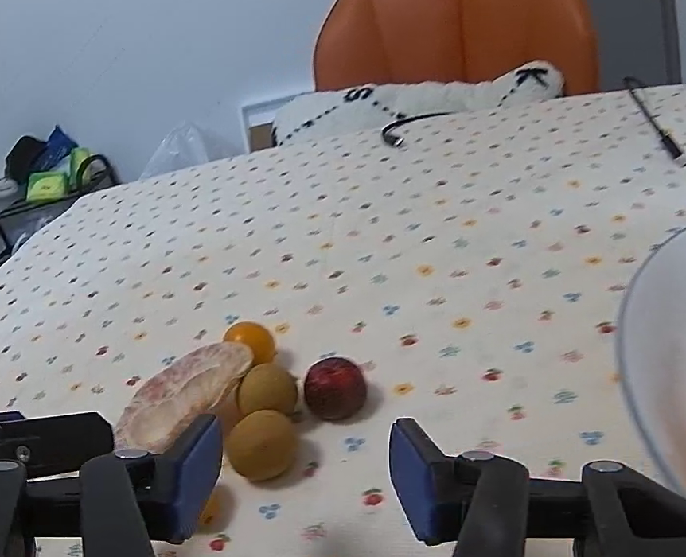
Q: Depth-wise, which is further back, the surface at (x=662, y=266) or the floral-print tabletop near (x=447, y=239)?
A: Probably the floral-print tabletop near (x=447, y=239).
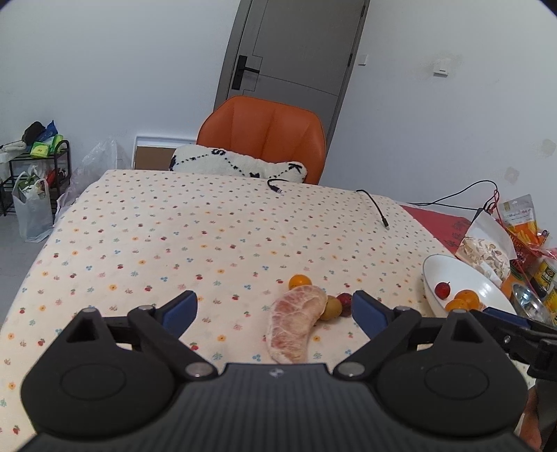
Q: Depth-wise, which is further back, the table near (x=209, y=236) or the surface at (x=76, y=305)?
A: Probably the table near (x=209, y=236).
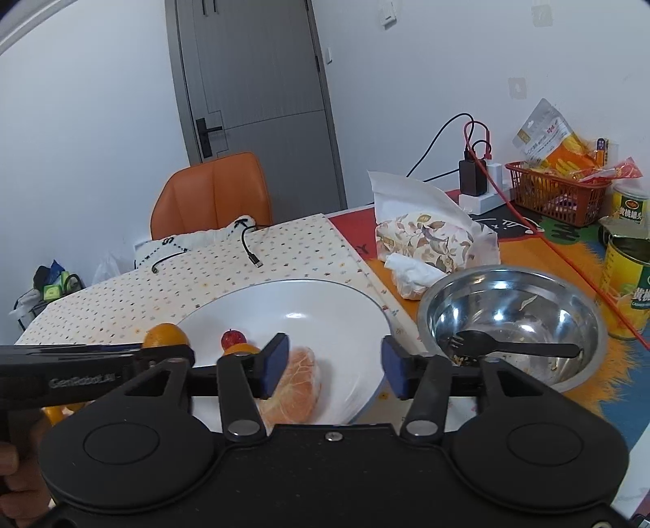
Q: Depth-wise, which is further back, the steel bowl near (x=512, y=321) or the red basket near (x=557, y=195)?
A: Probably the red basket.
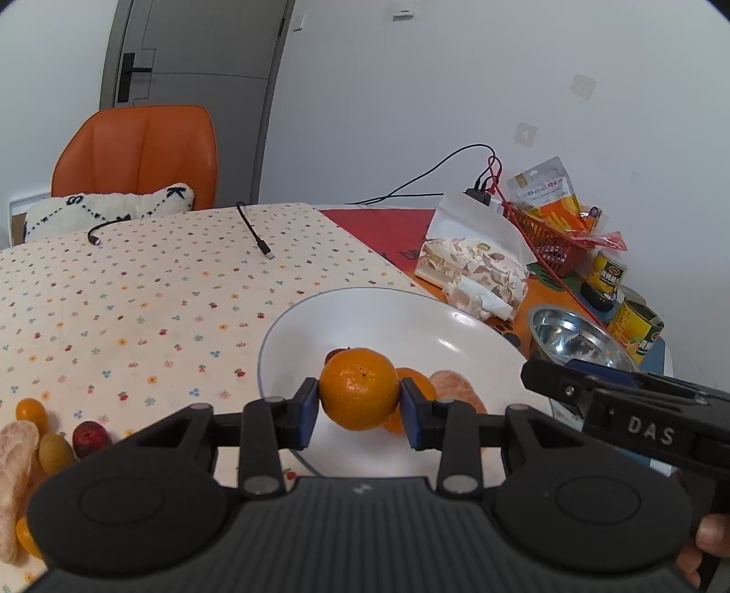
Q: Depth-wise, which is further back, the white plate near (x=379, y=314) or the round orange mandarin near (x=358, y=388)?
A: Probably the white plate.
